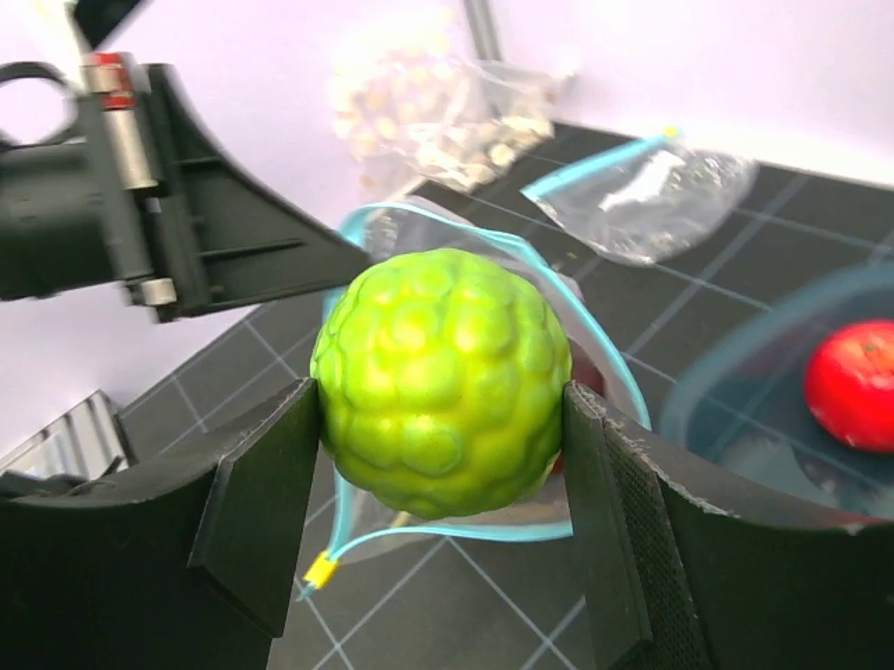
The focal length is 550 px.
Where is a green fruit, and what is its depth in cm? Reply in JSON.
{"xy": [442, 356], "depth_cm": 12.2}
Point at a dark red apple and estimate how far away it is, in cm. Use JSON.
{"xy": [848, 383], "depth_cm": 33.5}
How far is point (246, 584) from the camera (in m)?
0.092
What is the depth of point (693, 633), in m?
0.071
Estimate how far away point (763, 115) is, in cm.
58.3
